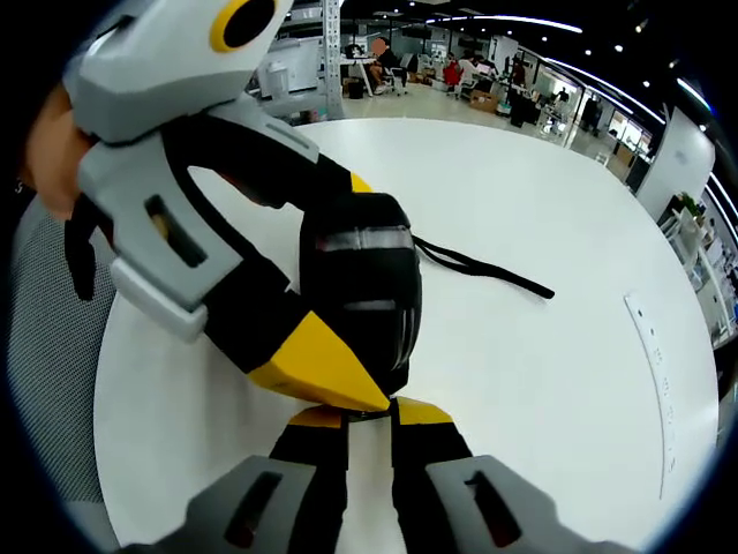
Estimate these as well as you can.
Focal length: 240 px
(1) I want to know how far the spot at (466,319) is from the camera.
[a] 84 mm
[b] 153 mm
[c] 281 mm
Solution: [b] 153 mm
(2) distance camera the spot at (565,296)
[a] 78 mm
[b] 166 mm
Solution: [b] 166 mm
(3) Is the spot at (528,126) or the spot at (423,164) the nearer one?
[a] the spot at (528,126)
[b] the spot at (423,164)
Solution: [b] the spot at (423,164)
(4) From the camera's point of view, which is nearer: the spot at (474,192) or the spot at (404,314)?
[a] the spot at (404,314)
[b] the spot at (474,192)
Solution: [a] the spot at (404,314)
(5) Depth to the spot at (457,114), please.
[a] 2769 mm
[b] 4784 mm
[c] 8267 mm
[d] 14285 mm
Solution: [a] 2769 mm
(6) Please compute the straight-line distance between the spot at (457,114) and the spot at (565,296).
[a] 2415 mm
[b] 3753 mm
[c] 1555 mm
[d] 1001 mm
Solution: [b] 3753 mm
